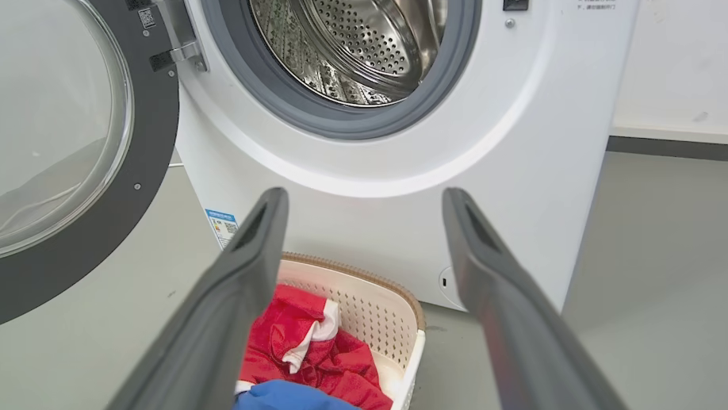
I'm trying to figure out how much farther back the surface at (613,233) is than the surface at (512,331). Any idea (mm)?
The depth offset of the surface at (613,233) relative to the surface at (512,331) is 690 mm.

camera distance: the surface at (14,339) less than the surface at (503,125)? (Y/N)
N.

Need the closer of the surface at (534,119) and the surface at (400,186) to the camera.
Between the surface at (534,119) and the surface at (400,186), the one closer to the camera is the surface at (534,119).

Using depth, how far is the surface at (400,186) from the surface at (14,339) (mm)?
From the surface at (400,186) to the surface at (14,339) it is 788 mm.

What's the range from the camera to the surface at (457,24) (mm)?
Seen from the camera, the surface at (457,24) lies at a depth of 378 mm.

